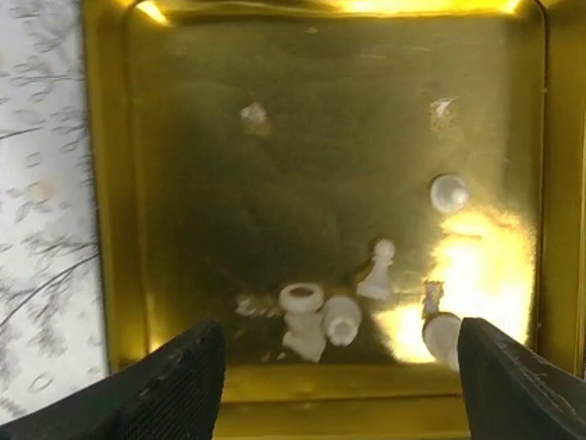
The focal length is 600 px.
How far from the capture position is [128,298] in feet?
0.746

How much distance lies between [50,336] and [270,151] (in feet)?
0.405

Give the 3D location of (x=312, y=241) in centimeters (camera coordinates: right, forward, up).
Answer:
(0.9, 25.3, -0.9)

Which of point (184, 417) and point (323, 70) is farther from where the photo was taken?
point (323, 70)

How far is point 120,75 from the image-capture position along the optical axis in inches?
9.52

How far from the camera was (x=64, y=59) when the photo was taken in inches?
10.00

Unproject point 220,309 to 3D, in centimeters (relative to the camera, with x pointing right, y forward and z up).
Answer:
(-3.0, 25.7, -3.8)

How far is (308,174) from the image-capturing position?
250 millimetres

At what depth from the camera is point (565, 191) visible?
220mm

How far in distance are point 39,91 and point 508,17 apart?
19.2 centimetres

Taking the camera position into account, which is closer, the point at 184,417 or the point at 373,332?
the point at 184,417

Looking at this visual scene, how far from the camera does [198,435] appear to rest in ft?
0.389

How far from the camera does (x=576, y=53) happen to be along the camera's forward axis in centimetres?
21.2

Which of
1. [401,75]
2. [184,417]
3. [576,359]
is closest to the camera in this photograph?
[184,417]

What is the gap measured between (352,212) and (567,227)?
85 millimetres

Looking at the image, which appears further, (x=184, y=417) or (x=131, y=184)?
(x=131, y=184)

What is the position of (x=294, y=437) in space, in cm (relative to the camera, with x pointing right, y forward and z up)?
(0.1, 21.3, -7.9)

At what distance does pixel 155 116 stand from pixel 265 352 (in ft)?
0.353

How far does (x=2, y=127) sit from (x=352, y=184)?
14.4 cm

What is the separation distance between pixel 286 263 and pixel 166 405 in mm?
156

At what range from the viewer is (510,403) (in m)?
0.098

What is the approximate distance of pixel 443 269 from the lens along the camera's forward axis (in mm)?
251

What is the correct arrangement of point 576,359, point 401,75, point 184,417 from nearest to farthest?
point 184,417
point 576,359
point 401,75
